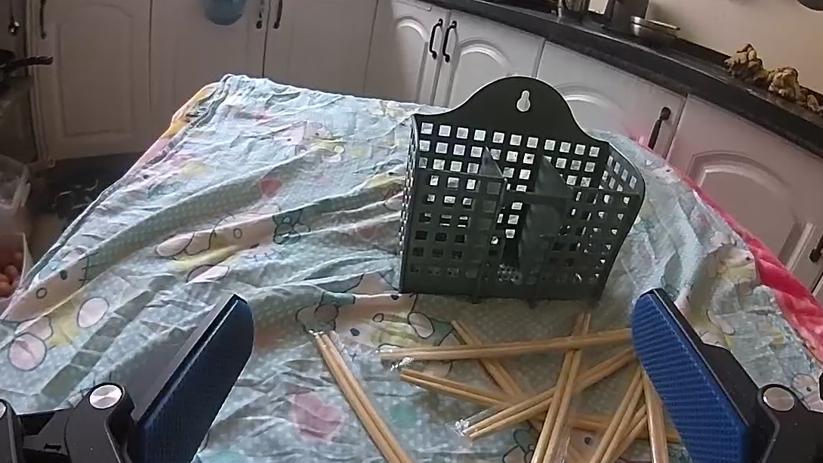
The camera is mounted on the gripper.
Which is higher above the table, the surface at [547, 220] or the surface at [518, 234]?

surface at [547, 220]

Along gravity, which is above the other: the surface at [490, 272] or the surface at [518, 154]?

surface at [518, 154]

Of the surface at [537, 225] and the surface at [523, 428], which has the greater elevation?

surface at [537, 225]

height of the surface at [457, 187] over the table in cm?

9.2

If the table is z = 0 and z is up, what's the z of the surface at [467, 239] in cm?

5.1

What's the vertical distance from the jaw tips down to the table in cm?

14.3

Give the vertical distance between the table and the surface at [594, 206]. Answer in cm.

9.0

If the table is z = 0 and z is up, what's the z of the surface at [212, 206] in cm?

0.0

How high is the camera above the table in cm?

23.0

